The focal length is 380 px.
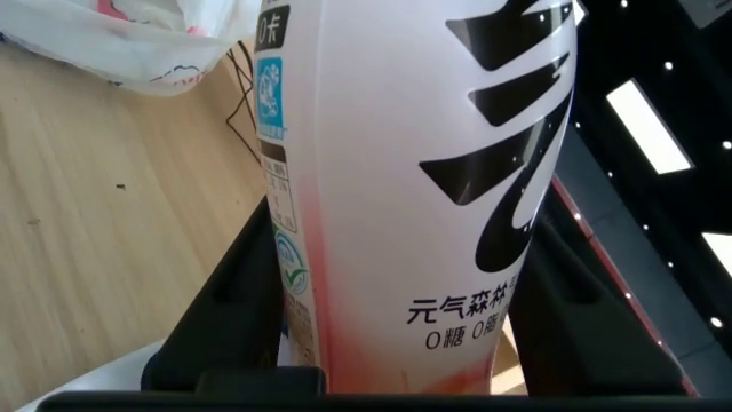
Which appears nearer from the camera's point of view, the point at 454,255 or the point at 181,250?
the point at 454,255

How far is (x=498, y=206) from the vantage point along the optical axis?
0.225 feet

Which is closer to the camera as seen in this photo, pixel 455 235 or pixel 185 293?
pixel 455 235

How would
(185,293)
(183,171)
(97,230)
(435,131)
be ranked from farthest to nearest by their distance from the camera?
(183,171)
(185,293)
(97,230)
(435,131)

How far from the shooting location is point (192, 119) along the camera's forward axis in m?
0.375

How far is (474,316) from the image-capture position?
0.079 m

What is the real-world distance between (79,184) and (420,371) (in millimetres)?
211

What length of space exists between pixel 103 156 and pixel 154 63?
0.070 metres

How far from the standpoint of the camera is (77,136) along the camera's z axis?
22.0cm

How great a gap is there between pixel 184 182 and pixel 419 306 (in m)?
0.275

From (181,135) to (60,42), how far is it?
0.133 m

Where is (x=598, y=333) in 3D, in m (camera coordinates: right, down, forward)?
(0.045, 0.025, 0.071)

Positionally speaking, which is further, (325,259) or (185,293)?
(185,293)

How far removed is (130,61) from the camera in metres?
0.236

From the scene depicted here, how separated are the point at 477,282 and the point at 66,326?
171 mm

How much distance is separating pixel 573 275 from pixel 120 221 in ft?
0.748

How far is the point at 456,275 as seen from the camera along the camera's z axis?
2.84 inches

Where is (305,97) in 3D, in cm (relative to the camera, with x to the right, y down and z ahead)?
(-1.0, -1.7, 6.1)

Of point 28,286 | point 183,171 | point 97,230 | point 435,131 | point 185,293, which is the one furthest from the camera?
point 183,171

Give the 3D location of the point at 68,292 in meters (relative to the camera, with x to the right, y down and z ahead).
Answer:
(-0.131, 0.039, 0.163)

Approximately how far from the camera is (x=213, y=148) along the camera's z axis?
1.254ft

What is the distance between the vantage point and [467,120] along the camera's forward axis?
61 mm

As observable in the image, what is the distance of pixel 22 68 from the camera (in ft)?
0.693
